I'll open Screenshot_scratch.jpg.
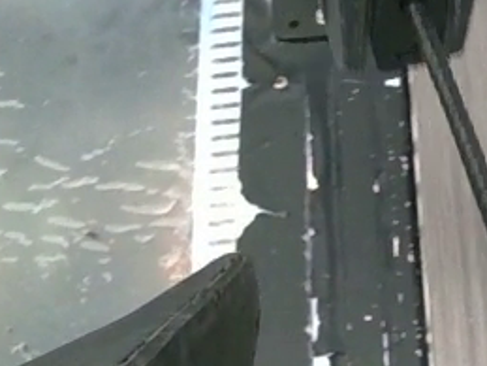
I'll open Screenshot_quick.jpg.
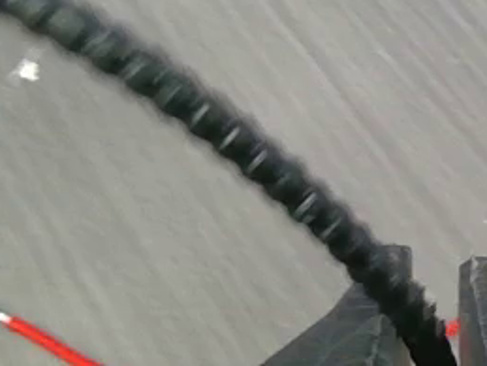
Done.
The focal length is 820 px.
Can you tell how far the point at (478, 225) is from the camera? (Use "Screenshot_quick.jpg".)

389 millimetres

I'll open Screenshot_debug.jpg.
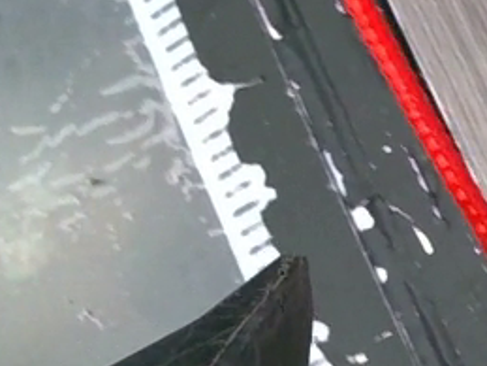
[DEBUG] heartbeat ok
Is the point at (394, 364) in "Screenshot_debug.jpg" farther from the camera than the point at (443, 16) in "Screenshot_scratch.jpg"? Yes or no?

yes

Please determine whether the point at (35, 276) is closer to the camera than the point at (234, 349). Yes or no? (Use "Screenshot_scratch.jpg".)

no

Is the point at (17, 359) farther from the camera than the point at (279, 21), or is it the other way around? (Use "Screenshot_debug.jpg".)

the point at (17, 359)

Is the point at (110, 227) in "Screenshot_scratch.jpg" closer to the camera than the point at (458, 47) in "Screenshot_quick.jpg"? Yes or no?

no

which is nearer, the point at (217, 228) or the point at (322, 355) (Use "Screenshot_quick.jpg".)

the point at (322, 355)

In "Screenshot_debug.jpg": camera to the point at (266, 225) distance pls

431 millimetres

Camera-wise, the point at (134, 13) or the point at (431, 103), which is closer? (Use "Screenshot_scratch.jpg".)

the point at (431, 103)

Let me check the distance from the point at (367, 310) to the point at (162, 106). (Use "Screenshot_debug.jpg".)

160 millimetres

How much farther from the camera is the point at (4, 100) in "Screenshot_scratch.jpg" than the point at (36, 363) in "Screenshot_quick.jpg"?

192 millimetres

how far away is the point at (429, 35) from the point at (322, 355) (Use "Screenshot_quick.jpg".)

372 millimetres

